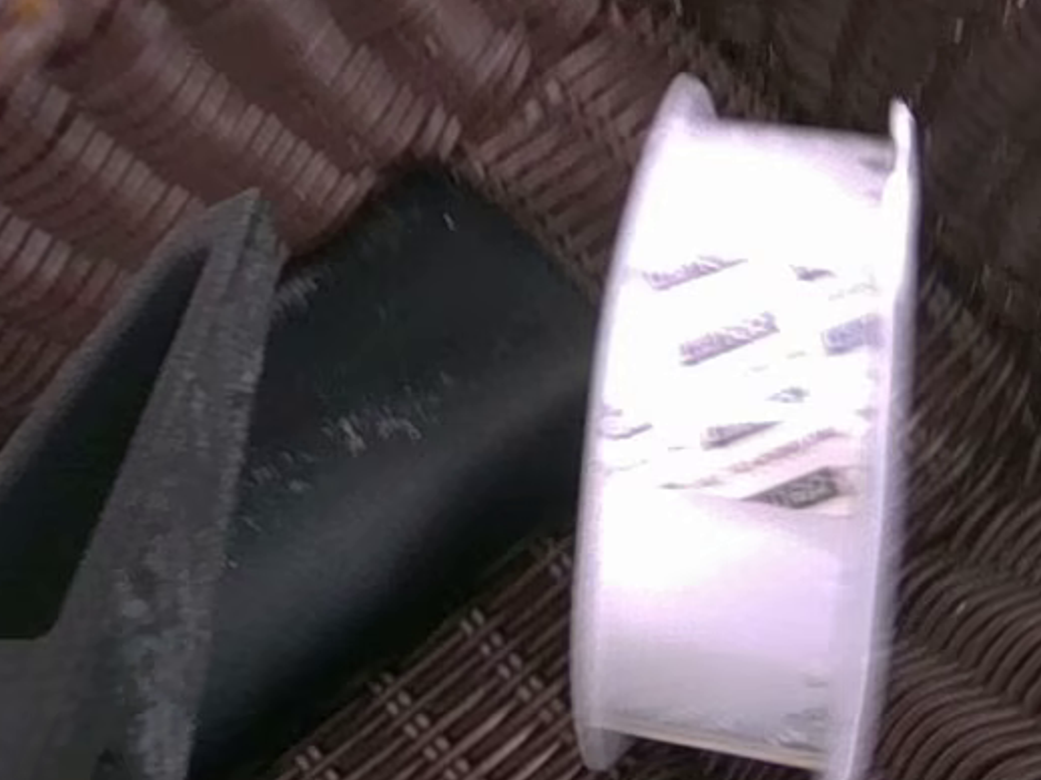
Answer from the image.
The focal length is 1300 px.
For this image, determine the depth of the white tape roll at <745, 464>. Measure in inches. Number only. 6.4
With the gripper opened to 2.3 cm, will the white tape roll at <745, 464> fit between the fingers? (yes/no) No
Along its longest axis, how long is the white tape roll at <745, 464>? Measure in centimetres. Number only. 8.7
